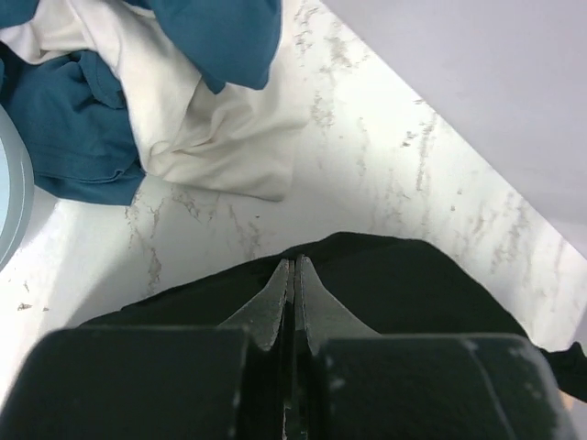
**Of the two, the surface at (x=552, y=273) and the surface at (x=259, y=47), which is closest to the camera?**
the surface at (x=259, y=47)

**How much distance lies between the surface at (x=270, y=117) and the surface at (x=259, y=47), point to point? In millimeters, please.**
78 mm

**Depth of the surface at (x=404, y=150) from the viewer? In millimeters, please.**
449 mm

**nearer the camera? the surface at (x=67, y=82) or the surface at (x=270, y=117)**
the surface at (x=67, y=82)

